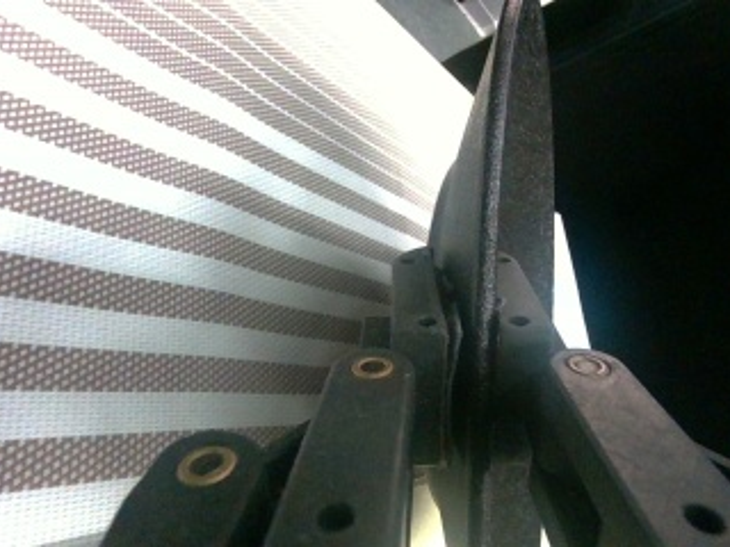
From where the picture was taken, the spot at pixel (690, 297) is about 106 cm away.
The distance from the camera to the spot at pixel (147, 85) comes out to 17 cm.
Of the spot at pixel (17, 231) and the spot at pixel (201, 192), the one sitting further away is the spot at pixel (201, 192).
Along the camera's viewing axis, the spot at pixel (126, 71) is 17 cm out.
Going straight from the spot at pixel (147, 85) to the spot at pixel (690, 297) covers 120 cm.
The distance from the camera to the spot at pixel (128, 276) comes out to 15 cm.
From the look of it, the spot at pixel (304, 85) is 25 cm from the camera.
